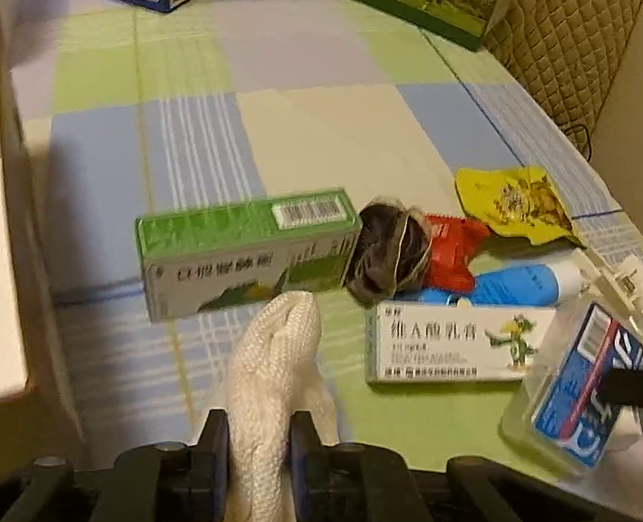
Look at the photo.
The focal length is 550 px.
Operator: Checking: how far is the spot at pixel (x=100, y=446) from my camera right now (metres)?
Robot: It's 0.230 m away.
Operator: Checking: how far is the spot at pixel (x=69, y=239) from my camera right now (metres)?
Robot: It's 0.298 m away.
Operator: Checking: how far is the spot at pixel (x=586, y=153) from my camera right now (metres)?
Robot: It's 0.963 m away.
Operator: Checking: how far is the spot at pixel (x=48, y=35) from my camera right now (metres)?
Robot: It's 0.429 m away.
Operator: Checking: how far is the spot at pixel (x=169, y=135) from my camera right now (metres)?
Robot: It's 0.369 m away.
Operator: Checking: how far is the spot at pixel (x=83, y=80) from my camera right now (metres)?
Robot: It's 0.393 m away.
